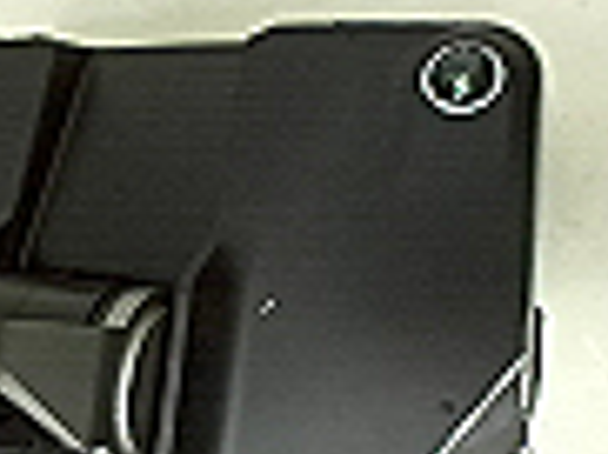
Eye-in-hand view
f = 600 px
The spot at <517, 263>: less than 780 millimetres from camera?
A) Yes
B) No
A) Yes
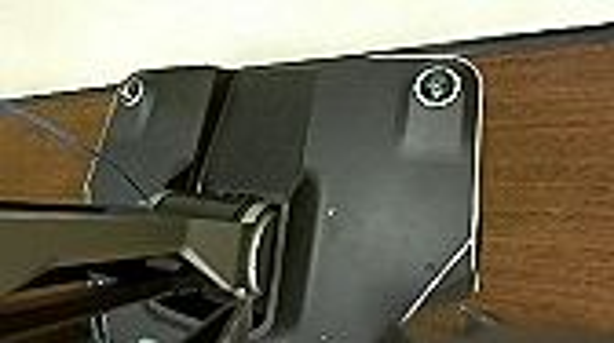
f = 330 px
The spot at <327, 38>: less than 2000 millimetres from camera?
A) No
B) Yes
B) Yes
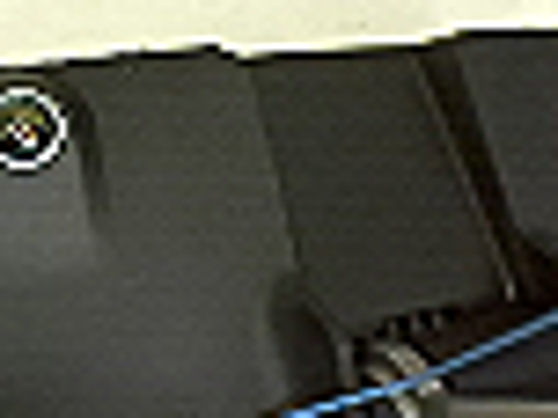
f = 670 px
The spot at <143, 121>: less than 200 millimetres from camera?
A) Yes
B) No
B) No
